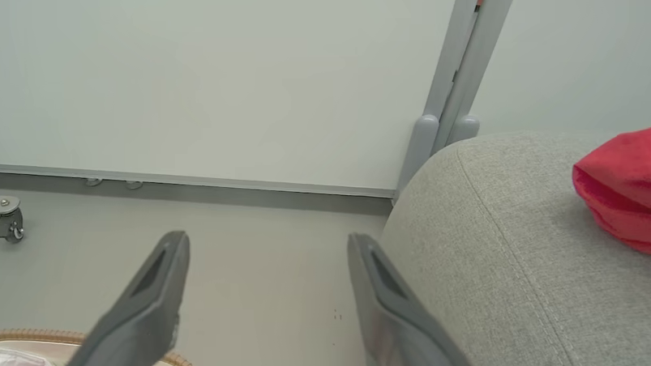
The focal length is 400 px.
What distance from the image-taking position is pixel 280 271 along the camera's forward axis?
681 millimetres

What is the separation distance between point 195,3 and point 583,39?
0.567 metres

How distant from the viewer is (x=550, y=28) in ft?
2.111

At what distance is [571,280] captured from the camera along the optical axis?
282mm

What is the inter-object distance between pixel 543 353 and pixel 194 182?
2.094ft

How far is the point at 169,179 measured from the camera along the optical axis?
0.747 meters

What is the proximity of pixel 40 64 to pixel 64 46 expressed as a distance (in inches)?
2.32

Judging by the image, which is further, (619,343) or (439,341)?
(619,343)

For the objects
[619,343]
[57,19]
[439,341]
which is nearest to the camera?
[439,341]

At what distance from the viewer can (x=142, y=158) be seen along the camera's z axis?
71.3 centimetres

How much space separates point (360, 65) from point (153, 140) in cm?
38.1

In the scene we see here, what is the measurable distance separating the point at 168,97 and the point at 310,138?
25.6 centimetres

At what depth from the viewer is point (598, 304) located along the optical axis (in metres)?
0.264

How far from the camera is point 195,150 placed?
2.334ft

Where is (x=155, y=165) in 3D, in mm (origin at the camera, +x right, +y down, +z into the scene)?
(-325, -35, 726)

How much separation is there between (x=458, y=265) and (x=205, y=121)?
49.6 cm

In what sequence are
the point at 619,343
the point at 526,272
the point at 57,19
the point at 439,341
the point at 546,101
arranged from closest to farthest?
1. the point at 439,341
2. the point at 619,343
3. the point at 526,272
4. the point at 57,19
5. the point at 546,101

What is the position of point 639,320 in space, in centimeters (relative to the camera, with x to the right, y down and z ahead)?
(17.8, 7.9, 25.1)

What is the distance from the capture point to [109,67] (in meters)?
0.612

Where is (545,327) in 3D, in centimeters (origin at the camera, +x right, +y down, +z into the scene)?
(13.4, 9.0, 26.5)

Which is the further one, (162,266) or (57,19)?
(57,19)

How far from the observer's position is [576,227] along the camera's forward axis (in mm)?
315

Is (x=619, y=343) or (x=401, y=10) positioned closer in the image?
(x=619, y=343)
